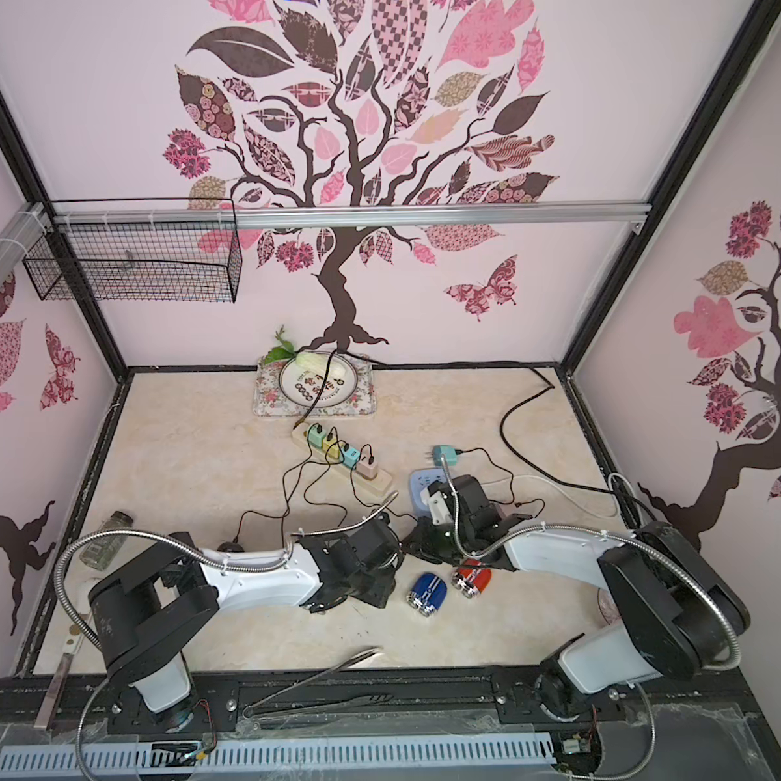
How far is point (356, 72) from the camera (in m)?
0.772
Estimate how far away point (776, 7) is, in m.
0.691
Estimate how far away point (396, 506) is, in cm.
98.2
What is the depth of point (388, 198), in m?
0.949
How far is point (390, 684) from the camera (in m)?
0.782
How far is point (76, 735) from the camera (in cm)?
72.1
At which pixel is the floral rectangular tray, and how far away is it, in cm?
(269, 399), 115.9 cm
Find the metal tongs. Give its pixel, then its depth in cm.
(258, 706), 74.0 cm
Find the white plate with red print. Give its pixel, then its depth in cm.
(301, 385), 118.2 cm
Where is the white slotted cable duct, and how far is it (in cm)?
(171, 757), 73.6 cm
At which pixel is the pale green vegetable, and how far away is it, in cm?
(308, 360), 118.7 cm
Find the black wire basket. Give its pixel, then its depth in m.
(130, 249), 0.955 m
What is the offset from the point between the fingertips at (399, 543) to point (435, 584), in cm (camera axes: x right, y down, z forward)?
5.4, 5.4, -6.7
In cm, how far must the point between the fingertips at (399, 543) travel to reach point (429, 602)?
12.3
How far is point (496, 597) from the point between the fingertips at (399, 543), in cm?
19.4
